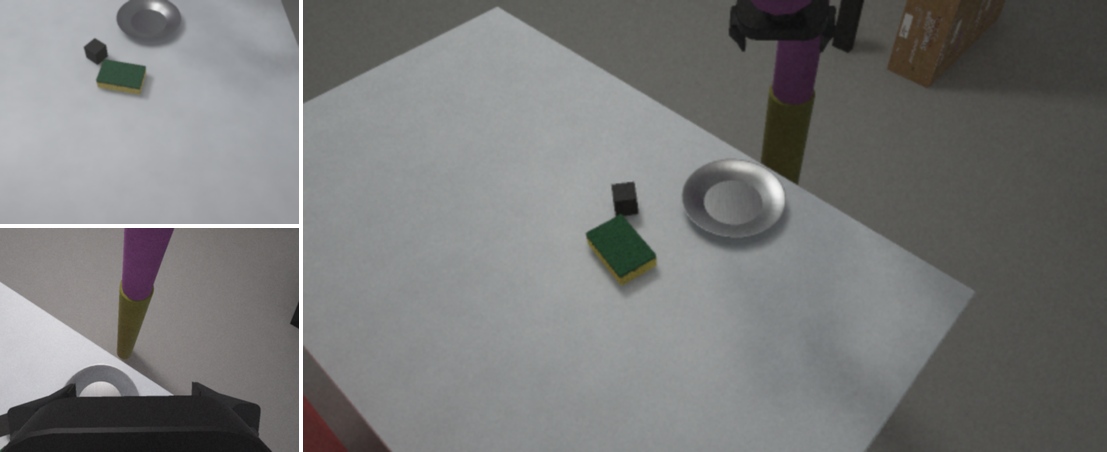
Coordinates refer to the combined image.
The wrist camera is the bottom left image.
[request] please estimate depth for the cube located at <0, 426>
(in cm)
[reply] around 36 centimetres
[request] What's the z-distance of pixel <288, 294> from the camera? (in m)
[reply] around 1.52 metres
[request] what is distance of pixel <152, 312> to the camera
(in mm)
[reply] around 1301 millimetres
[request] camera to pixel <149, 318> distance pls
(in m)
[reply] around 1.29 metres
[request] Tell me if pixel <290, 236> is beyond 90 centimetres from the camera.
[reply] yes
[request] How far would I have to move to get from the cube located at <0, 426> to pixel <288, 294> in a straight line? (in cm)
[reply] around 179 centimetres
